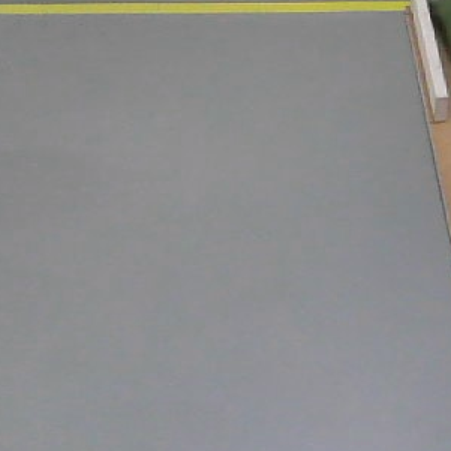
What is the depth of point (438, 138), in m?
1.88
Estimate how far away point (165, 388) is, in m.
1.45
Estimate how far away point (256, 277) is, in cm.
163.1
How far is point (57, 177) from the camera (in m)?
1.86
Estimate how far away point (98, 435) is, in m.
1.40
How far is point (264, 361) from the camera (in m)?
1.49
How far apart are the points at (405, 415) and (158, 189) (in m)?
0.83
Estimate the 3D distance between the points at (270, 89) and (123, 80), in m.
0.42
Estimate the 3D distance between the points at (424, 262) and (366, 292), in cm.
15.7
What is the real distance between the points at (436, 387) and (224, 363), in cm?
42.8
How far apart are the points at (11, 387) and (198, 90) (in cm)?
95.2
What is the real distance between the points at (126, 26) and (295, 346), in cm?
129.9
